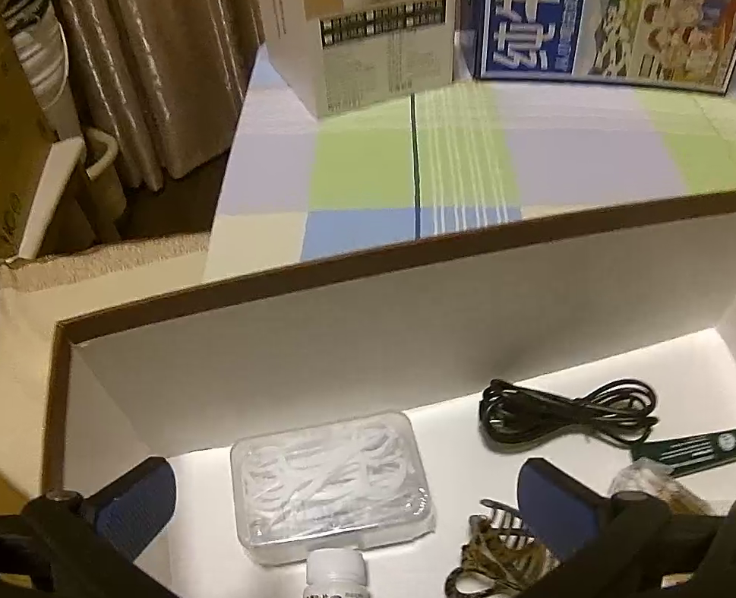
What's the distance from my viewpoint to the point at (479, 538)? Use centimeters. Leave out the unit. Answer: 22.6
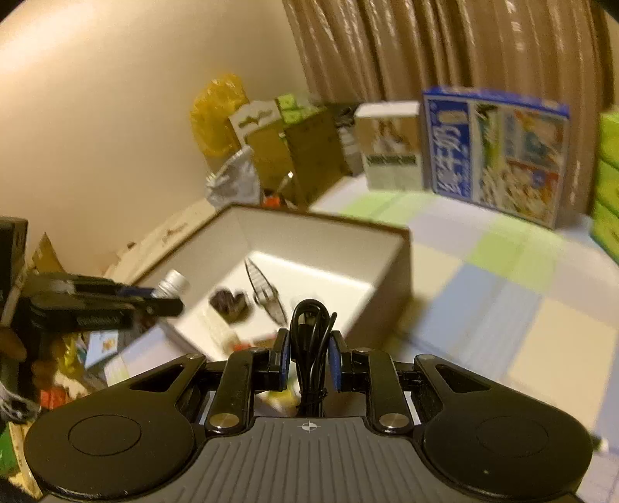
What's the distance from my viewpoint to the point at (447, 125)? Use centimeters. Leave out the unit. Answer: 45.0
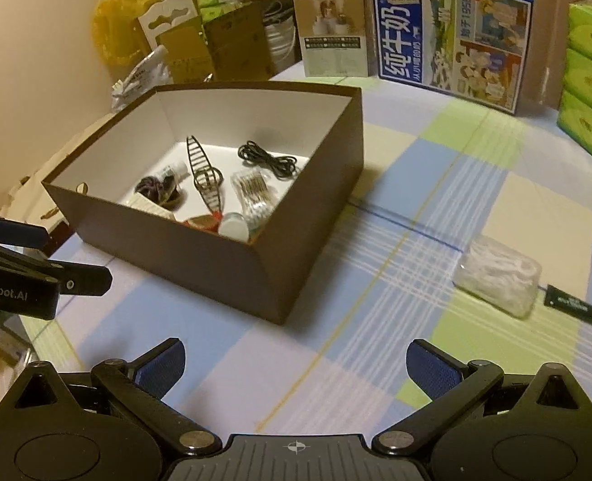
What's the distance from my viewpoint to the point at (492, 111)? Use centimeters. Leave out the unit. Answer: 50.8
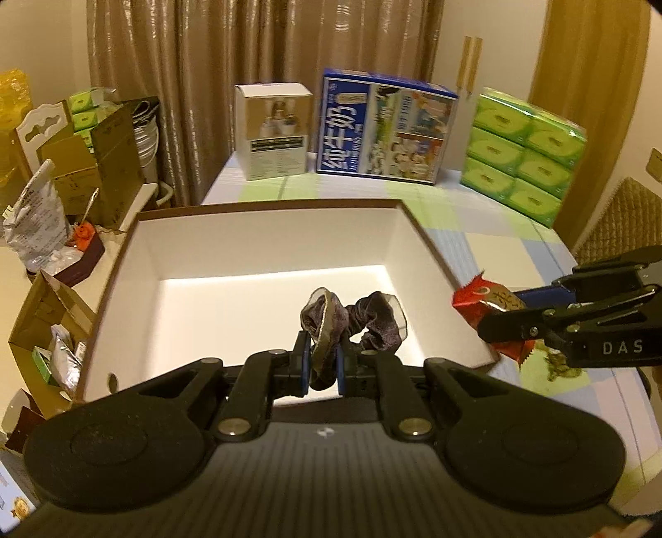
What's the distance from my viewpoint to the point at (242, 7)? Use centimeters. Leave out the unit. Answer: 103.3
